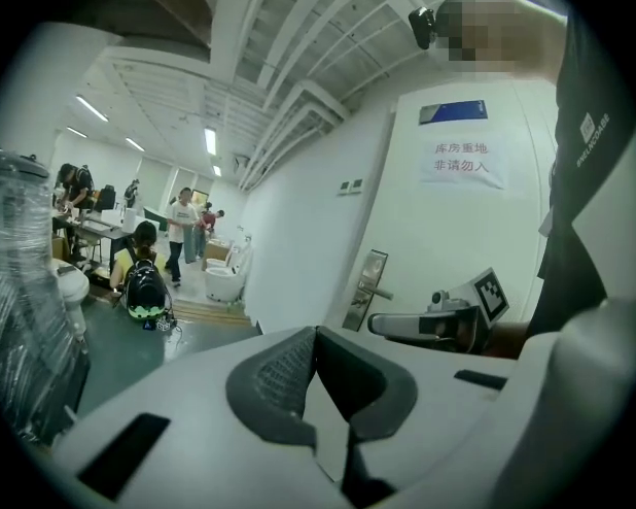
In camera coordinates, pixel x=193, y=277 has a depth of 105.7 in.
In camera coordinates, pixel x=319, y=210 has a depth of 45.4 in.
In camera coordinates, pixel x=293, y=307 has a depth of 43.6 in.
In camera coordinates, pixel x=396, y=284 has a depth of 19.1 in.
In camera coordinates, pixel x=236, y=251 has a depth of 115.3 in.
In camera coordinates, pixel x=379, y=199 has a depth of 23.8 in.
